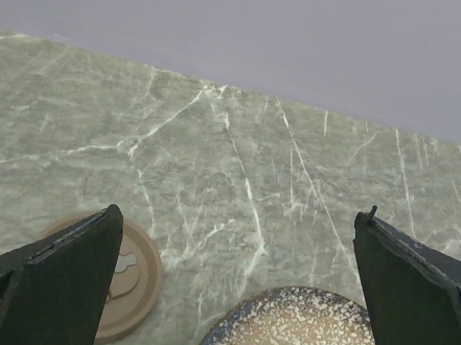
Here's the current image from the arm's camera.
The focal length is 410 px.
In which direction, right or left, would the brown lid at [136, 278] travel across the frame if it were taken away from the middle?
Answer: Left
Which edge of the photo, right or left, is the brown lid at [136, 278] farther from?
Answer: Right
